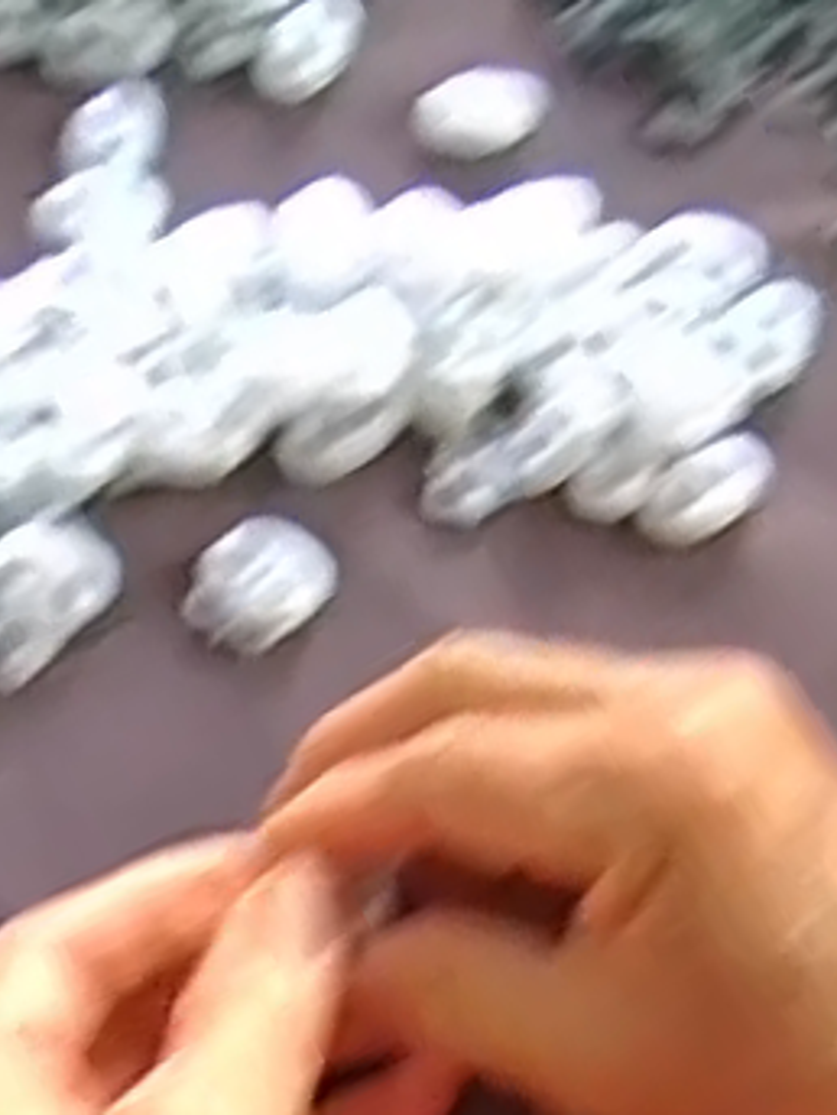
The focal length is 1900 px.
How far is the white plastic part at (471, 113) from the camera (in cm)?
38.9
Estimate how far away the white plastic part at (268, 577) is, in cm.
34.8
